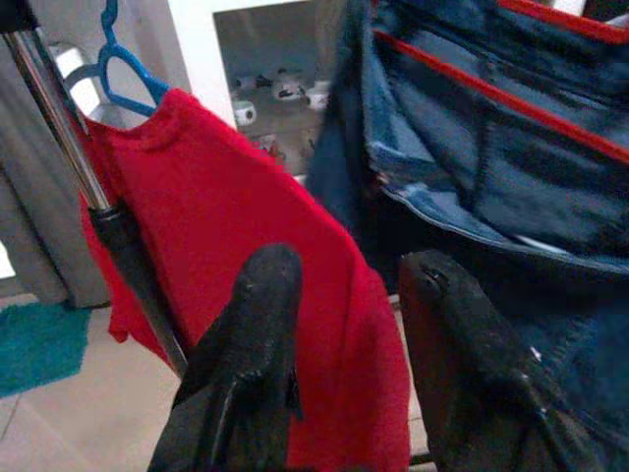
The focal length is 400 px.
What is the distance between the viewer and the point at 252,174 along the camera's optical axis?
204 mm

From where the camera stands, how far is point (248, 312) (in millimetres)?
69

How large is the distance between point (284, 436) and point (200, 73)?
0.684 meters

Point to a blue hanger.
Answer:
(113, 69)

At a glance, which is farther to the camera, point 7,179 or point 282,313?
point 7,179

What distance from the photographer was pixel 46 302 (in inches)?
40.26

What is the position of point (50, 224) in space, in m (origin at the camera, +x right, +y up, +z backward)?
(-0.633, 0.025, -0.938)

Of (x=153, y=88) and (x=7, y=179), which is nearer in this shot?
(x=153, y=88)

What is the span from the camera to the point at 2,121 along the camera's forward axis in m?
0.818

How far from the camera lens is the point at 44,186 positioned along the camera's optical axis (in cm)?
89.2

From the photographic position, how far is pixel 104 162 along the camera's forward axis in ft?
0.902

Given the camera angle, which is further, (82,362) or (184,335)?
(82,362)

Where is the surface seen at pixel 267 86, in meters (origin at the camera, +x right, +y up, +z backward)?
(-0.109, 0.324, -0.865)

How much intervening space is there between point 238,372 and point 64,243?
1.098 m

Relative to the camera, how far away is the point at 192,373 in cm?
6.4

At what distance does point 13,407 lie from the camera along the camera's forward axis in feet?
3.106

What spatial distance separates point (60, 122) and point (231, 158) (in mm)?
118
